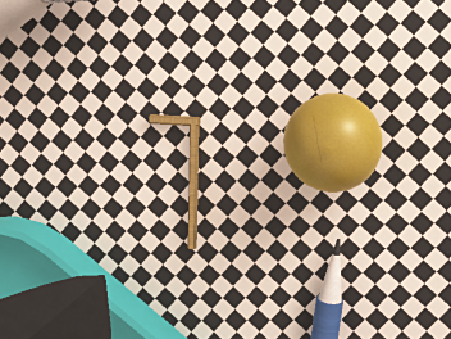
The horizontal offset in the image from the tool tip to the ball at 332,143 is 0.4 inches right.
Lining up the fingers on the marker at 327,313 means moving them 0.3 inches right and 2.6 inches down.
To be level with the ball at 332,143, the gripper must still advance 4.4 inches.
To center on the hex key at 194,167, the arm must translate left.
